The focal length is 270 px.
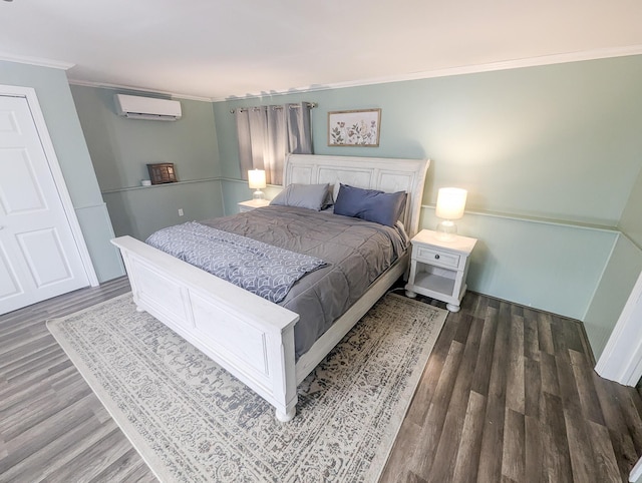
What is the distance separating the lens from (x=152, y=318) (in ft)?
8.12

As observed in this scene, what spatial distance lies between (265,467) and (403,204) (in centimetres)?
235

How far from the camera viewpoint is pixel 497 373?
1.88 meters

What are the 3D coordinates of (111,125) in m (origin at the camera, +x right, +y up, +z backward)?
(-2.65, 1.47, -3.41)

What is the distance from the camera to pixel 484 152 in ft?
8.39

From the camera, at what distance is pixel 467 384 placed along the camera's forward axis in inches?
70.9

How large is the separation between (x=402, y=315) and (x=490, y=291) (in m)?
1.05

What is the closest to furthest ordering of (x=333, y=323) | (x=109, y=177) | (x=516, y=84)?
(x=333, y=323), (x=516, y=84), (x=109, y=177)

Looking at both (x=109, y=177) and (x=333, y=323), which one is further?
(x=109, y=177)

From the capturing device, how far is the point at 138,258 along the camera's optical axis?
83.6 inches

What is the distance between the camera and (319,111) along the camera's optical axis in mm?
3443

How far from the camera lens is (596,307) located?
2.20 m

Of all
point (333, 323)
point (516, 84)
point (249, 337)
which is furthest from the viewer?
point (516, 84)

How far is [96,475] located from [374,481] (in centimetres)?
135

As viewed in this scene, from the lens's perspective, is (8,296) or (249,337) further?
(8,296)

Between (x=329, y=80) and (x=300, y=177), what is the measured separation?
3.88ft

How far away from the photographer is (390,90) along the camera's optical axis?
9.48 ft

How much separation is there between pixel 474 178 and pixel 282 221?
1961 mm

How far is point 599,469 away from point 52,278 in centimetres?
446

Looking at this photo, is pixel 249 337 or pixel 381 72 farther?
pixel 381 72

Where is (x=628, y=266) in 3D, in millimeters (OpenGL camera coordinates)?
(2126, -170, -1858)

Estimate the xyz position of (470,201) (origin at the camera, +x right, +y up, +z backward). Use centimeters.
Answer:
(153, 40, -274)

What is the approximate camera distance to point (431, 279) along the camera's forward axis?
293 centimetres
